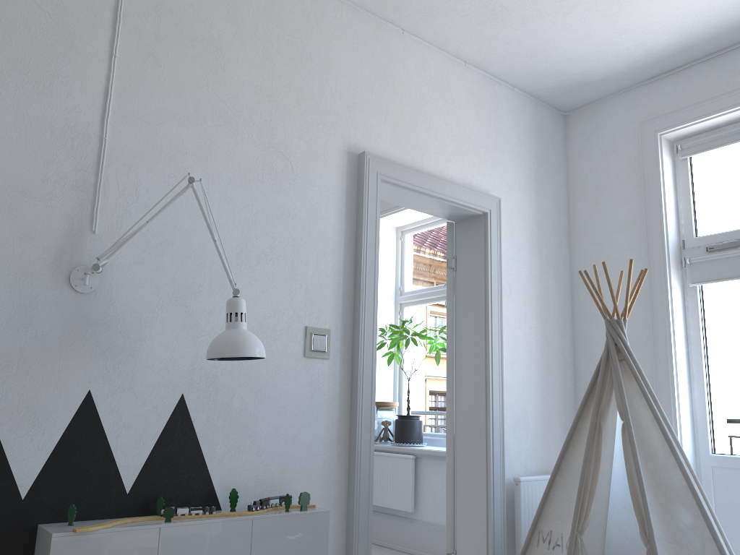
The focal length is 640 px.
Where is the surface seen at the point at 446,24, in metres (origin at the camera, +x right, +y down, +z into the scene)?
(0.39, -1.31, 3.25)

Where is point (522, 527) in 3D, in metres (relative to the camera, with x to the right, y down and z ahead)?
(0.76, 1.22, 3.20)

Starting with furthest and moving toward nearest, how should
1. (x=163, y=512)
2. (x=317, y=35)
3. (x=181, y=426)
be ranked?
(x=317, y=35) > (x=181, y=426) > (x=163, y=512)

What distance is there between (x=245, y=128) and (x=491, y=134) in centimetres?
159

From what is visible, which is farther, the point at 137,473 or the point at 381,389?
the point at 381,389

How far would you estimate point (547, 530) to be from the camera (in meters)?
2.78

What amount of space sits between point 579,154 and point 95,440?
3.21m

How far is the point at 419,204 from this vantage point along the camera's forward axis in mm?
3320

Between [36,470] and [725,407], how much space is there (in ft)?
10.2

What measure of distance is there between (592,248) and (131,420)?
280 centimetres

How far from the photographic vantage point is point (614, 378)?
2.82 metres

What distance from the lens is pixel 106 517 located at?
6.85 ft

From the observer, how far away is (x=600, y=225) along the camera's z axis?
3828mm

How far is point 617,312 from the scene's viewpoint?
2897 mm

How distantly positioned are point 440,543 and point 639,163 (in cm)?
280

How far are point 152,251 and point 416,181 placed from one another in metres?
1.37

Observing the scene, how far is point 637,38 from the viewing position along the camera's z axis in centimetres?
332

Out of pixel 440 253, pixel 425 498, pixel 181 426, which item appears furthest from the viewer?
pixel 440 253

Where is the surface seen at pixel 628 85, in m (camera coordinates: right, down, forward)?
(1.53, -1.16, 3.79)

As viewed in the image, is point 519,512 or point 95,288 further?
point 519,512

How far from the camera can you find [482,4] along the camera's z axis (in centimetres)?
308

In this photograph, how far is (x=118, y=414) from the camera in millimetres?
2155

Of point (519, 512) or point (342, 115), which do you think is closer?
point (342, 115)
